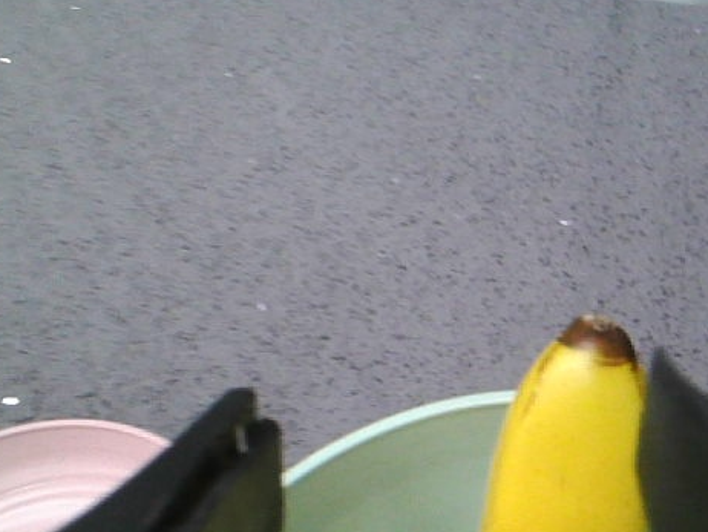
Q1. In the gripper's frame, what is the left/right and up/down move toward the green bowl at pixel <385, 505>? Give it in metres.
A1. Left by 0.018 m, down by 0.069 m

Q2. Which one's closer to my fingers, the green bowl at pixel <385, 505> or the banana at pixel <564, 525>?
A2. The banana

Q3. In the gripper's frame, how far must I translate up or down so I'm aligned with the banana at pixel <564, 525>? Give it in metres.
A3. Down by 0.045 m

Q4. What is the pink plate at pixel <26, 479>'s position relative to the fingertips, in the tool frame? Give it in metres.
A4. Left by 0.163 m, down by 0.121 m, forward by 0.141 m

